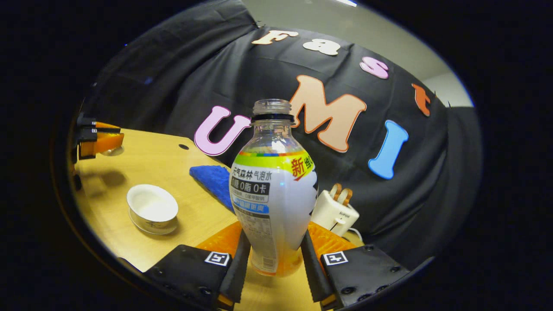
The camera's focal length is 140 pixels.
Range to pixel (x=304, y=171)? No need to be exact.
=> Its depth is about 83 mm.
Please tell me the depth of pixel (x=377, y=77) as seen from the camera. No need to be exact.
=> Approximately 514 mm.
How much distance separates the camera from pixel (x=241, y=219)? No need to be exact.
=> Looks like 86 mm.
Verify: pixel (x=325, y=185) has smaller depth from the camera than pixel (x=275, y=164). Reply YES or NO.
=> NO
